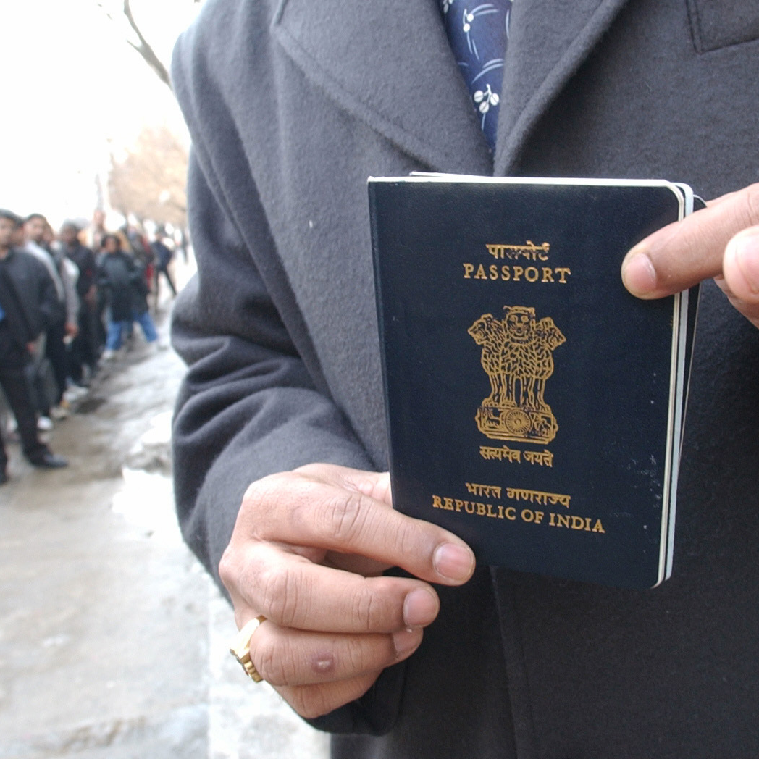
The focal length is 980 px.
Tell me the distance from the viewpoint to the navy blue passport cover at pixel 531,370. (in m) 0.313 metres
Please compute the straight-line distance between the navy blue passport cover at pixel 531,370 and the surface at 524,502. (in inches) 1.9 inches
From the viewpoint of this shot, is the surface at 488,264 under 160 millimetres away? Nope
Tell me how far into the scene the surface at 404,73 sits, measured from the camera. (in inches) 16.2 inches
